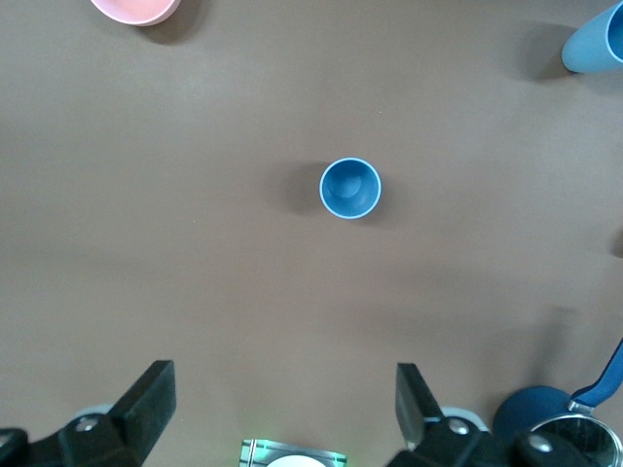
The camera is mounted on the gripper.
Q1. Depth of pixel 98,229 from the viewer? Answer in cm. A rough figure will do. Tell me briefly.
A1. The distance from the camera to pixel 98,229 is 62 cm.

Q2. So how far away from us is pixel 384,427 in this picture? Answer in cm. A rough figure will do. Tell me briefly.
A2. Seen from the camera, pixel 384,427 lies at a depth of 69 cm.

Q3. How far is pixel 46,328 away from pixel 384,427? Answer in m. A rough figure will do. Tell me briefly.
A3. The 3D distance between pixel 46,328 and pixel 384,427 comes to 0.63 m.

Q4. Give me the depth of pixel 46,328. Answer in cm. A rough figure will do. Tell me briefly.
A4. The z-distance from the camera to pixel 46,328 is 66 cm.

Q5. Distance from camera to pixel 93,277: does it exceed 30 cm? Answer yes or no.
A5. yes

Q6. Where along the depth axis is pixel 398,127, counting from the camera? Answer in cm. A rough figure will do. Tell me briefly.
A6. From the viewpoint of this photo, pixel 398,127 is 57 cm away.

